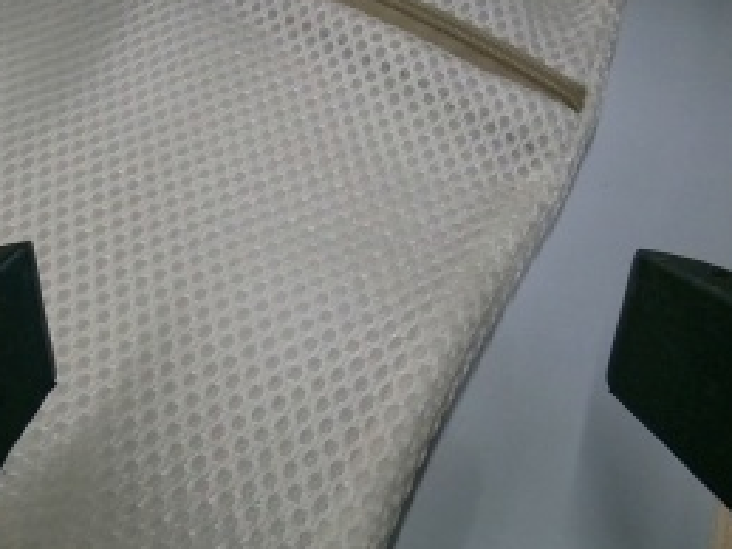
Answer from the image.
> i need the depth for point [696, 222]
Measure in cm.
15.4 cm
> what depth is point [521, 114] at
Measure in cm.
15.2 cm
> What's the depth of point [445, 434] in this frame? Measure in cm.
12.2 cm
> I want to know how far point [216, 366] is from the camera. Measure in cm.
11.5 cm
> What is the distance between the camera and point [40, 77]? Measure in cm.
14.0 cm
